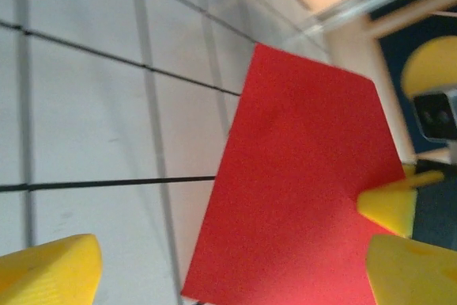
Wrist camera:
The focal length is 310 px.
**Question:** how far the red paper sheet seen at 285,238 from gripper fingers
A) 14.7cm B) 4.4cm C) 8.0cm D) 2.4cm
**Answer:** A

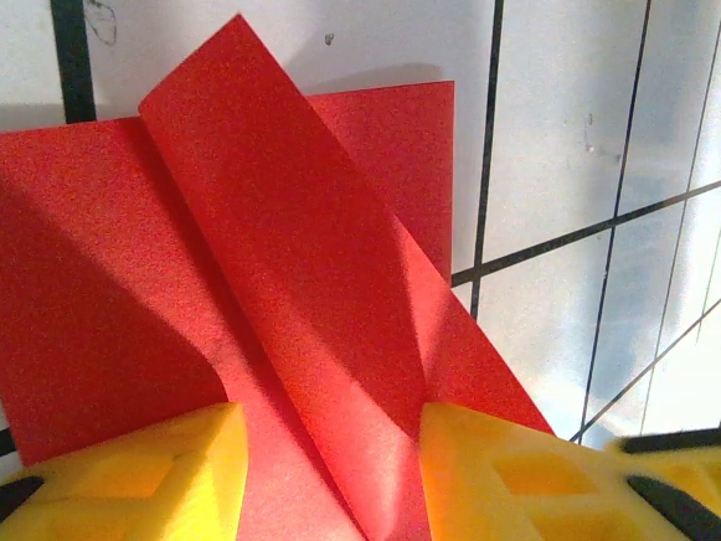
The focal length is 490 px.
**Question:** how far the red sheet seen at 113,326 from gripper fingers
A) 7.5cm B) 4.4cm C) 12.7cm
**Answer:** B

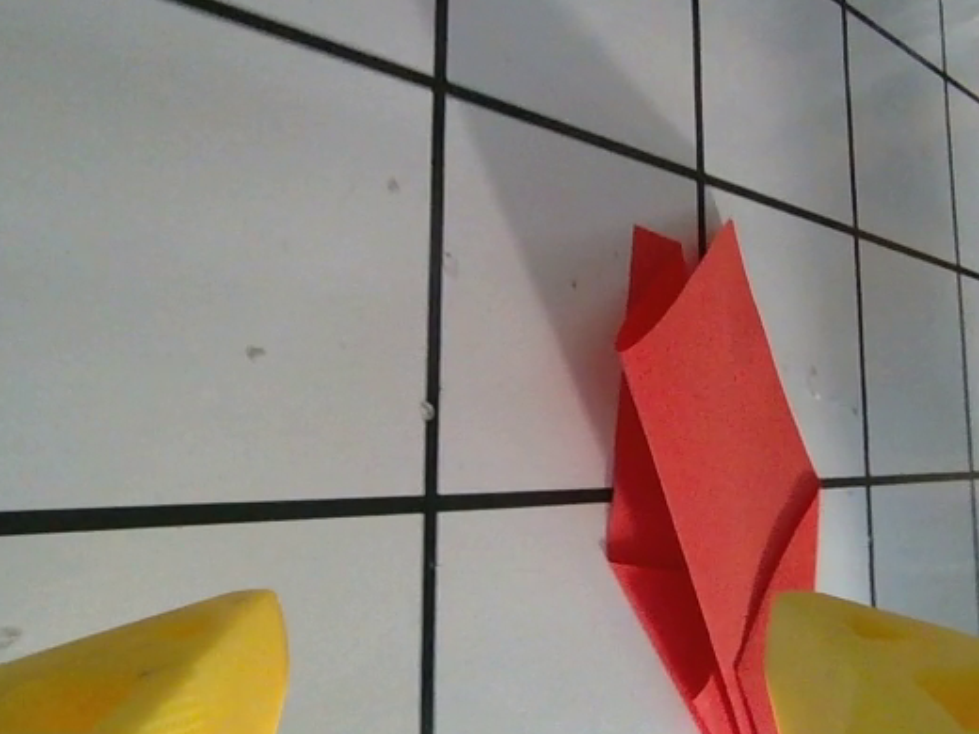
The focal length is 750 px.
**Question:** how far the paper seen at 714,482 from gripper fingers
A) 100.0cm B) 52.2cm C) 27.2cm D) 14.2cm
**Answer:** D

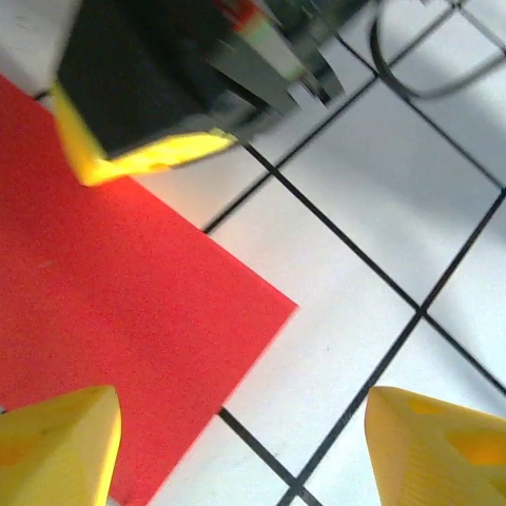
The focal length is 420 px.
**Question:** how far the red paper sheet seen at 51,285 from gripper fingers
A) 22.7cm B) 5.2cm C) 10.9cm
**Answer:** C

